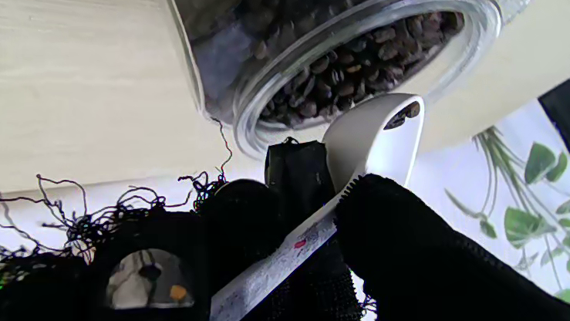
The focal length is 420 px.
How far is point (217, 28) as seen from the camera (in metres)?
0.127

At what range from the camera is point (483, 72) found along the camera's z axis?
22.82 inches

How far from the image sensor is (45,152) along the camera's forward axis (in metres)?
0.347

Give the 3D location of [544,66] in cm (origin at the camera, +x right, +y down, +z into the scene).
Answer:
(36.5, -13.2, 64.7)

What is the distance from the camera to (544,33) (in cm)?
54.2

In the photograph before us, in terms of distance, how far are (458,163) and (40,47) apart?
2.619 ft

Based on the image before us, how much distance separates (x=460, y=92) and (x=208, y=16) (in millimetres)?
553

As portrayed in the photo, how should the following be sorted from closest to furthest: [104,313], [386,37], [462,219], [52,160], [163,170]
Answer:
[104,313] → [386,37] → [52,160] → [163,170] → [462,219]

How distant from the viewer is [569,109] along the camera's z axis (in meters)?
2.559

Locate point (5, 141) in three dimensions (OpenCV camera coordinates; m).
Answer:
(-0.223, -0.015, 0.313)

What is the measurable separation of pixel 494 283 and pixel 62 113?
325 mm

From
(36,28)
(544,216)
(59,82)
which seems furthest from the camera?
(544,216)

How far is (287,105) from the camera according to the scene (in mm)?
174

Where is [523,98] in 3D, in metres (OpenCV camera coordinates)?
(0.392, -0.102, 0.754)

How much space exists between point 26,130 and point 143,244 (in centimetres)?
30.8

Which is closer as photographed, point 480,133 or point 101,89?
point 101,89

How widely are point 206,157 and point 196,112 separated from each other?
98 mm

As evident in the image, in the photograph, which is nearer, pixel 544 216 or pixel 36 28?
pixel 36 28

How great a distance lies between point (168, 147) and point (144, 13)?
18.7 centimetres

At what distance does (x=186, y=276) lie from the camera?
0.065 meters

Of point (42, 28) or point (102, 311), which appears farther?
point (42, 28)

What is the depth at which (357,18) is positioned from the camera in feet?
0.390

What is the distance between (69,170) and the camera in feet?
1.285
